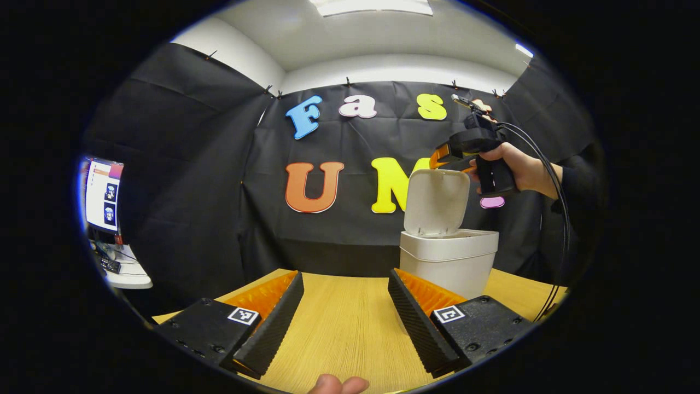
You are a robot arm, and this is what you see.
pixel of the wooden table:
(344, 329)
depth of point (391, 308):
0.402m
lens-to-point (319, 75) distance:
1.066m
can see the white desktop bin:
true
